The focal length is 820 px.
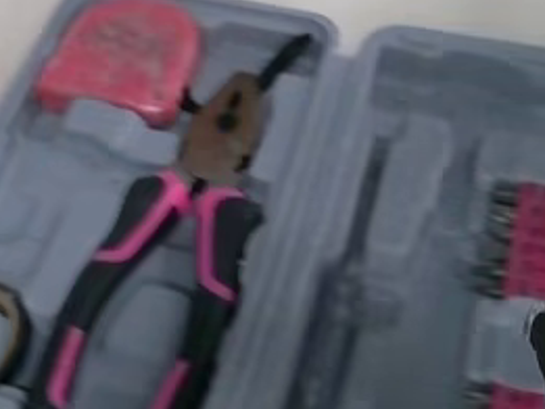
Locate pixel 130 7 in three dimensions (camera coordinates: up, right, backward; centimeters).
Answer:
(8.2, -6.0, -34.6)

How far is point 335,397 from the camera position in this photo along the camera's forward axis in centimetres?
26.3

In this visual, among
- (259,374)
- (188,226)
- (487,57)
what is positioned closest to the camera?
(259,374)

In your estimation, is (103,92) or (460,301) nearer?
(460,301)

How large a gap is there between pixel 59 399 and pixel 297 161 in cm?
12.1

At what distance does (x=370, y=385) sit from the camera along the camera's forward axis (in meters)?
0.267

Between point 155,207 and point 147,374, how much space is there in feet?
0.201

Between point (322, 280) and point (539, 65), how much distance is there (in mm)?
127

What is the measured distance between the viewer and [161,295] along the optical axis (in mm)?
280

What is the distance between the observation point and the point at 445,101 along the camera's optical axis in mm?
331

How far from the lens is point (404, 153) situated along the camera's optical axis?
312 millimetres

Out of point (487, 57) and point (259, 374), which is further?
point (487, 57)

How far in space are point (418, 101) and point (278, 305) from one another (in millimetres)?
108

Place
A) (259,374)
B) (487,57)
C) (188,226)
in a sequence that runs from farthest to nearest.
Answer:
(487,57), (188,226), (259,374)

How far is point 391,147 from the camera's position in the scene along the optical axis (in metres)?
0.314

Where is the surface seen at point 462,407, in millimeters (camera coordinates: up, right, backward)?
(-64, 59, -261)

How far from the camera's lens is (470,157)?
315mm

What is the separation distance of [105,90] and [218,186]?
2.52 inches

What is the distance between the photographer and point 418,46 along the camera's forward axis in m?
0.338

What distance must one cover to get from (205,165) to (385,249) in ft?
0.236

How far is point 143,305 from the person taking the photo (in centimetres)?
27.8

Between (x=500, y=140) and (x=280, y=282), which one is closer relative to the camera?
(x=280, y=282)

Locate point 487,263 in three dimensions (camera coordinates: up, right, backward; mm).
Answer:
(-21, 73, -289)
